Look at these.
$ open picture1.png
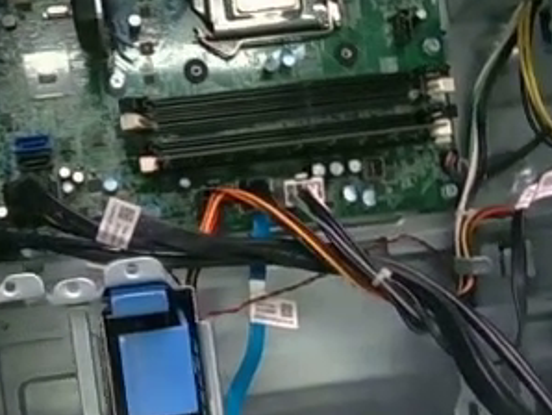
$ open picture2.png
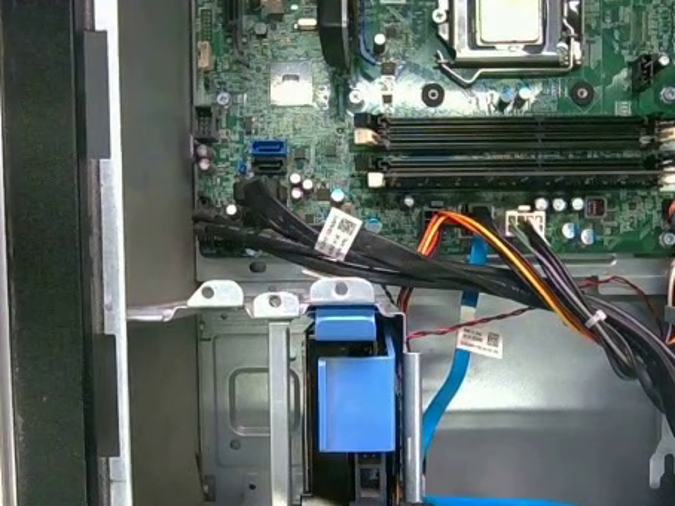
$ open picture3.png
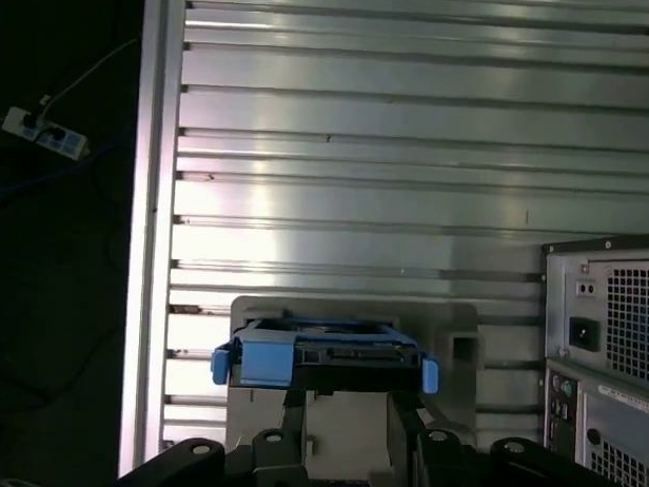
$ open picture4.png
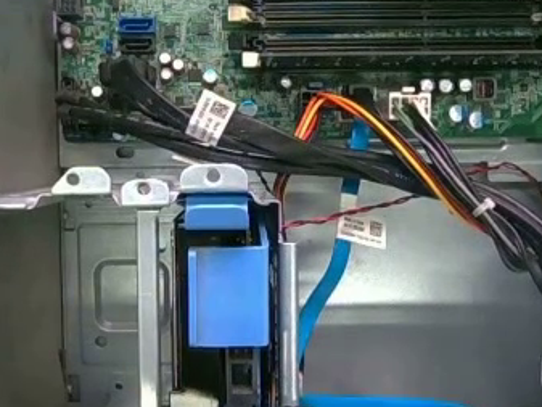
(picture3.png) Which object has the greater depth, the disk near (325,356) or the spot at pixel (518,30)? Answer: The more distant is the spot at pixel (518,30).
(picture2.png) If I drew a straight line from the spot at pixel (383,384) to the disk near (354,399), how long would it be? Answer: The distance is about 0.009m.
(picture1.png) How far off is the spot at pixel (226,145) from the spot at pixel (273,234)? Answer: I get 0.056m.
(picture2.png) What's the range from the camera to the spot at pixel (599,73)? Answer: I'd estimate 0.301m.
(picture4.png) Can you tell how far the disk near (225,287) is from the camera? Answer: It's about 0.167m away.
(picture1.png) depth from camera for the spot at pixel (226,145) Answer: Roughly 0.358m from the viewpoint.
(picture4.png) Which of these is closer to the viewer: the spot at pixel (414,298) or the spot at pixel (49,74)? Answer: The spot at pixel (49,74) is closest.
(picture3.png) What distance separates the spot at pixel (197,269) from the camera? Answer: It's about 0.374m away.
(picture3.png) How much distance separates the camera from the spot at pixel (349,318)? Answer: The camera is 0.363m from the spot at pixel (349,318).
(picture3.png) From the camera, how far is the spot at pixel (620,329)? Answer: Somewhere near 0.298m.
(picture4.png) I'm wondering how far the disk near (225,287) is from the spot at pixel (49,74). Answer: Just about 0.163m.
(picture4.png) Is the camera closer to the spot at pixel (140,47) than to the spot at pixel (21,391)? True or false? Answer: false
